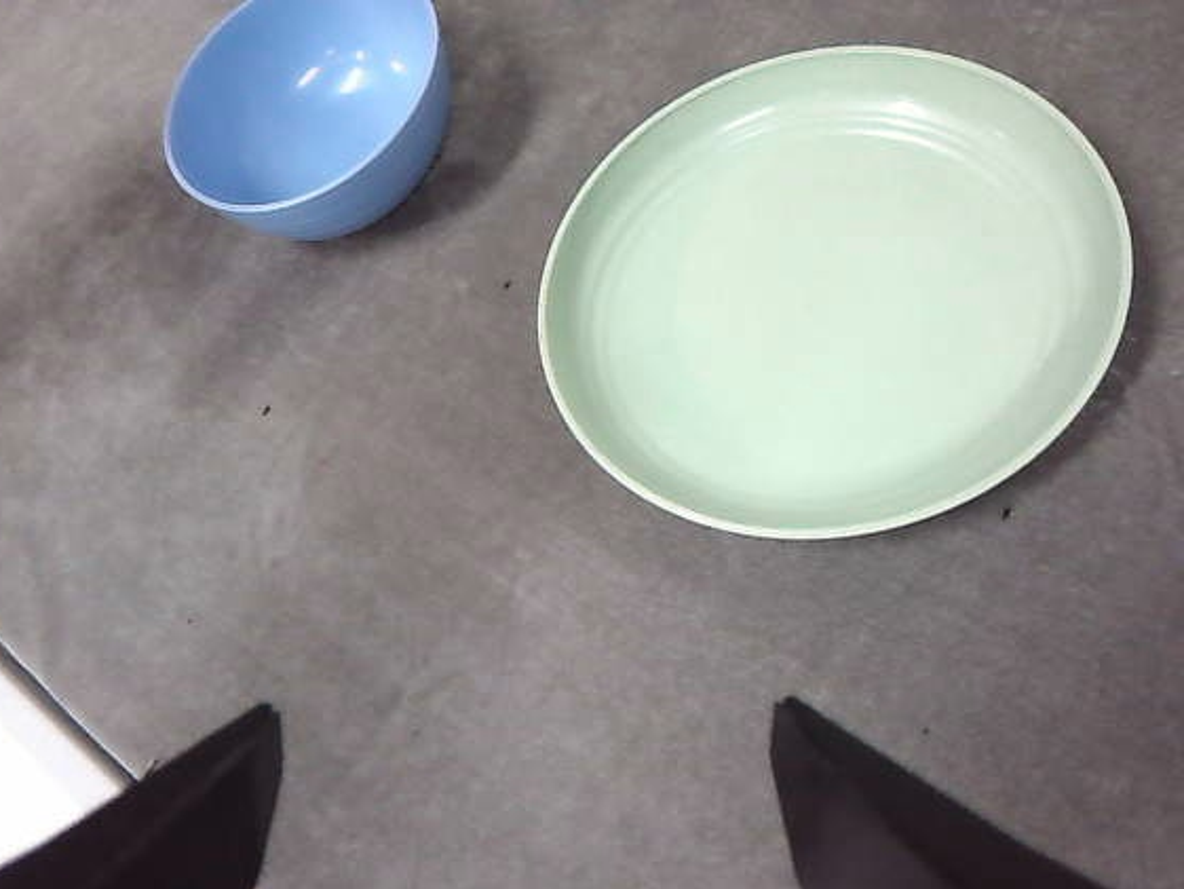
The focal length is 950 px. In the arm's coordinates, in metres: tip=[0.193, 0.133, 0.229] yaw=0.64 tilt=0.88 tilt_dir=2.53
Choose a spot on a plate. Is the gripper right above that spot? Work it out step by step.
Plate: at (836, 286)
Spot straight below the gripper: (758, 873)
Gap right in the image ≈ 0.050 m
Gap up in the image ≈ 0.206 m
Image right, in the arm's axes = (cos(yaw), sin(yaw)) = (cos(0.64), sin(0.64)) = (0.802, 0.597)
Image up, in the arm's axes = (-sin(yaw), cos(yaw)) = (-0.597, 0.802)
Move = gap right × image right + gap up × image up = 0.050 × (0.802, 0.597) + 0.206 × (-0.597, 0.802) = (-0.083, 0.195) m
New position = tip + move = (0.193, 0.133) + (-0.083, 0.195) = (0.110, 0.328) m
Distance to move = √((-0.083)² + 0.195²) = 0.212 m
Lined up (within 0.02 m)? 0.212 ≥ 0.02, so no
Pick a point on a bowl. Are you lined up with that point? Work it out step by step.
Bowl: at (313, 110)
Spot straight below the gripper: (758, 873)
Gap right in the image ≈ -0.183 m
Gap up in the image ≈ 0.361 m
Image right, in the arm's axes = (cos(yaw), sin(yaw)) = (cos(0.64), sin(0.64)) = (0.802, 0.597)
Image up, in the arm's axes = (-sin(yaw), cos(yaw)) = (-0.597, 0.802)
Move = gap right × image right + gap up × image up = -0.183 × (0.802, 0.597) + 0.361 × (-0.597, 0.802) = (-0.362, 0.180) m
New position = tip + move = (0.193, 0.133) + (-0.362, 0.180) = (-0.169, 0.313) m
Distance to move = √((-0.362)² + 0.180²) = 0.404 m
Lined up (within 0.02 m)? 0.404 ≥ 0.02, so no
